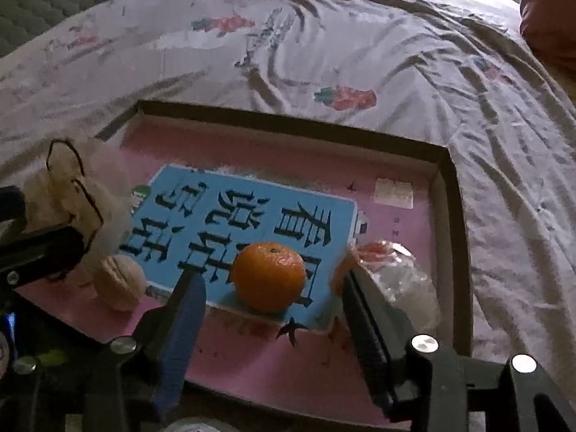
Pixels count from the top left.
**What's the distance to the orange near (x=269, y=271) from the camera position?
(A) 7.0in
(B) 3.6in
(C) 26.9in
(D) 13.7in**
A

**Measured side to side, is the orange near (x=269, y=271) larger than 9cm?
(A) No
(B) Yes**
A

